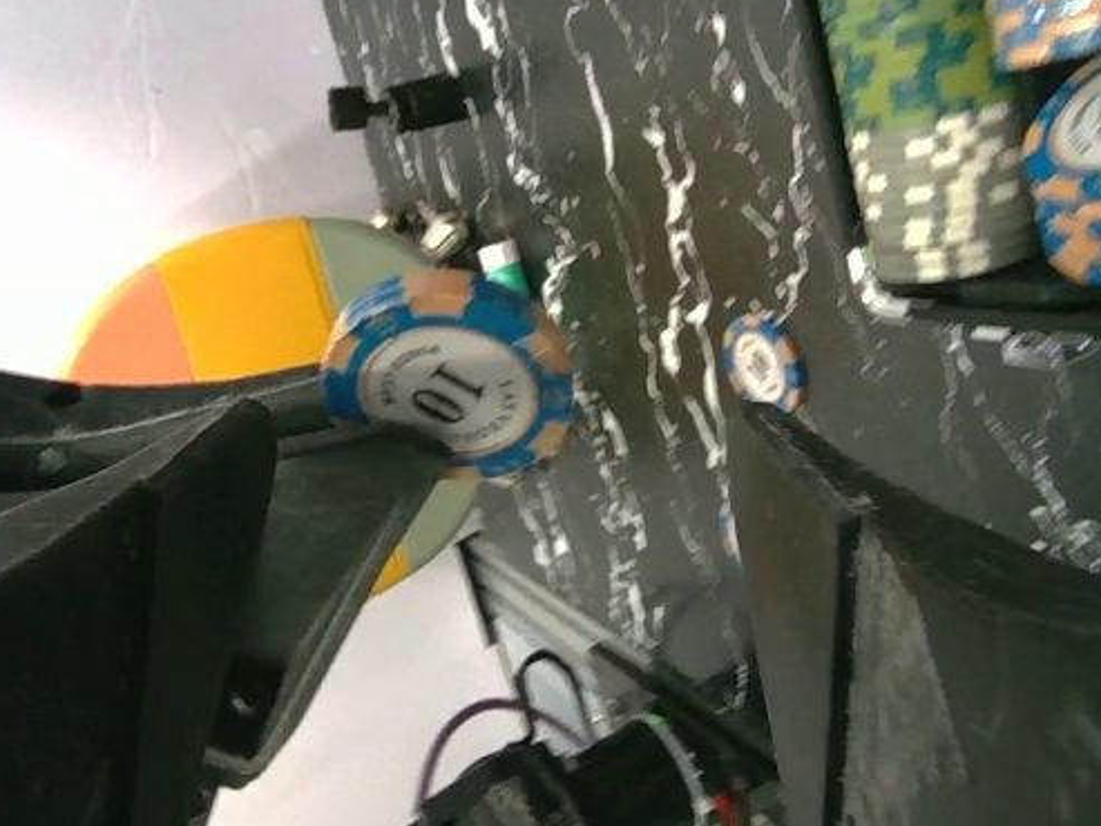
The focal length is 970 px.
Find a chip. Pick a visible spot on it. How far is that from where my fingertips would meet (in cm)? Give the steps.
Where the fingertips would meet: at (495, 421), depth ≈ 14.9 cm
Chip: at (450, 353), depth ≈ 14.5 cm
Forward = object depth - fingertip depth = 14.5 - 14.9 = -0.4 cm
Right of the fingertips ≈ -0.7 cm
Down from the fingertips ≈ -1.1 cm
Straight-line distance = √(forward² + right² + down²) = √((-0.4)² + (-0.7)² + (-1.1)²) = 1.4 cm
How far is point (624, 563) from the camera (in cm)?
53.4
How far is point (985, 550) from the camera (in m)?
0.09
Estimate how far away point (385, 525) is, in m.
0.16
